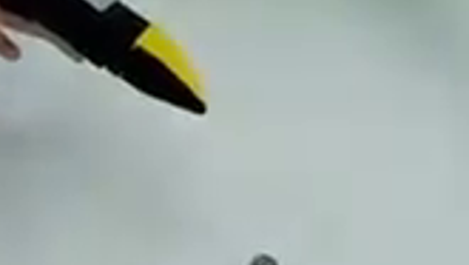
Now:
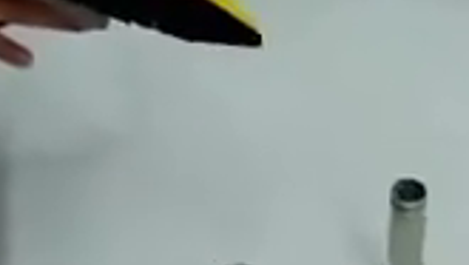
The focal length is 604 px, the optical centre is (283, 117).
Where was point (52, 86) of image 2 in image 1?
[29, 80]
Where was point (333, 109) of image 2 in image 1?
[254, 157]
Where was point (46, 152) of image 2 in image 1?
[3, 137]
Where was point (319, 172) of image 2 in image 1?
[225, 213]
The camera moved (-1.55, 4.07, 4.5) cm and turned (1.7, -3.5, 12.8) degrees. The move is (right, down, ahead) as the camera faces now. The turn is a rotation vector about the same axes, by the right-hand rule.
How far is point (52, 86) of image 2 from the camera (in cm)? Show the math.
In image 1: (29, 80)
Lens distortion: too large to triangulate
Depth by eye ≈ 38.5 cm
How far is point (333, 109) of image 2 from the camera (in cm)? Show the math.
In image 1: (254, 157)
Lens distortion: small
Without the rotation = (254, 157) rotated by (-1.7, 3.5, -12.8) degrees = (302, 176)
Disparity in y = 176 - 109 = 67 px
Pixels from centre = 176 - 117 = 59 px
Depth = (focal length * move down - pixels from centre * move ahead) / disparity = (604 * 4.07 - 59 * 4.5) / 67 = (2458.28 - 265.5) / 67 = 2192.78 / 67 = 32.7 cm
